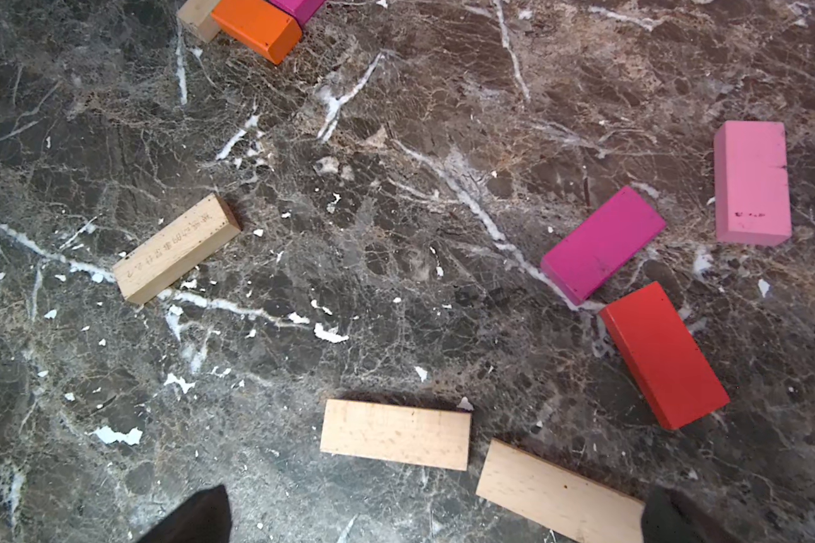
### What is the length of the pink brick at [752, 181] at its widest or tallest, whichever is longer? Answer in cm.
6.3 cm

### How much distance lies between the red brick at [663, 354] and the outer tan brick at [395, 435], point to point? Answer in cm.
13.5 cm

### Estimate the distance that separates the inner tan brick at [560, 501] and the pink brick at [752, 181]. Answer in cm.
17.9 cm

